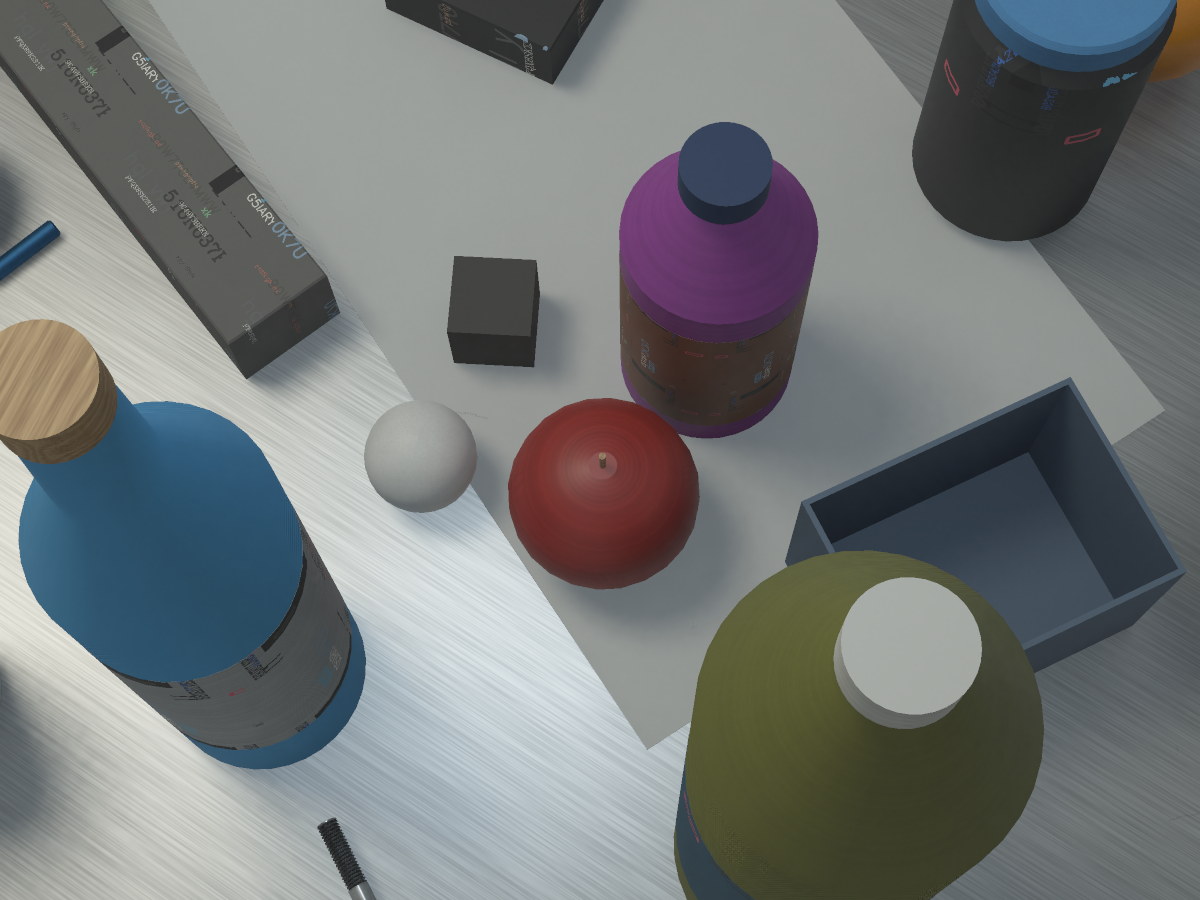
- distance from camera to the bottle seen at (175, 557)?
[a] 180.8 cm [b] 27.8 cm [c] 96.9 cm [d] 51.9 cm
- d
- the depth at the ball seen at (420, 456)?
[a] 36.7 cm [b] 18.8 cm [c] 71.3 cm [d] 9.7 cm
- c
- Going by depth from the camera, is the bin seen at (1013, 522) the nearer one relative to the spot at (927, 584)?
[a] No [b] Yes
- a
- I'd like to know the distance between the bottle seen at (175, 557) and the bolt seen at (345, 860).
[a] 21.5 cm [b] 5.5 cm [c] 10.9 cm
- a
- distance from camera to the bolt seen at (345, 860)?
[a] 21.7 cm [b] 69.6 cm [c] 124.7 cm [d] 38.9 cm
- b
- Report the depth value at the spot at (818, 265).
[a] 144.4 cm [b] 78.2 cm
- b
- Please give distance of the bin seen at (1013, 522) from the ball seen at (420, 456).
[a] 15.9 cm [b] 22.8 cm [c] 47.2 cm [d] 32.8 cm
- b
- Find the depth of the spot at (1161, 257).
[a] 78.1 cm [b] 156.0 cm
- a
